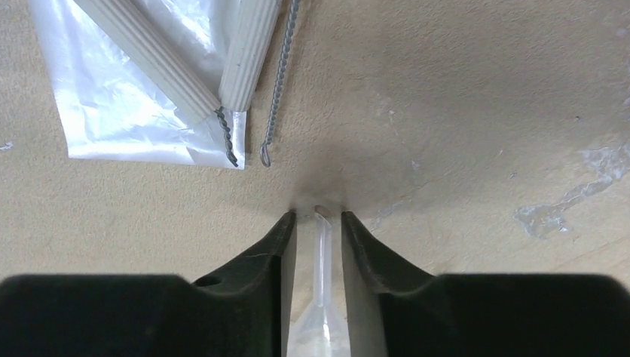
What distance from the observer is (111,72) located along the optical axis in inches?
3.99

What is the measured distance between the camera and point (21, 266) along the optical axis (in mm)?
164

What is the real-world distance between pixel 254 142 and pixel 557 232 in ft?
0.536

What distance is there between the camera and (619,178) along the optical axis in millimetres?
146

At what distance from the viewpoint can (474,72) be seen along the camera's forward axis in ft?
0.367

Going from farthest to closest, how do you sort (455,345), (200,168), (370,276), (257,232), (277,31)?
(257,232) > (200,168) > (277,31) > (370,276) > (455,345)

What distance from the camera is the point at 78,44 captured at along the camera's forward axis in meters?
0.096

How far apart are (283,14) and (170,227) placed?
10.6cm

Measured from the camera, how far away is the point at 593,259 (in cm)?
18.6

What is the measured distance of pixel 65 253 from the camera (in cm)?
15.9

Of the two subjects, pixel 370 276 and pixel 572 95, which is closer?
pixel 370 276

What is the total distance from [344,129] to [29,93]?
0.350ft

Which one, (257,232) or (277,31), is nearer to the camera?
(277,31)

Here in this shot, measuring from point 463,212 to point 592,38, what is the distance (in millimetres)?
82

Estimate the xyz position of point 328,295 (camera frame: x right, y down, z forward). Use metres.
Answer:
(0.008, 0.070, 0.193)

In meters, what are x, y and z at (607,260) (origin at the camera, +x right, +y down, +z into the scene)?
(0.173, 0.048, 0.187)

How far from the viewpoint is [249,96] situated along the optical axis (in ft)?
0.349

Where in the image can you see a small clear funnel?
[322, 247]
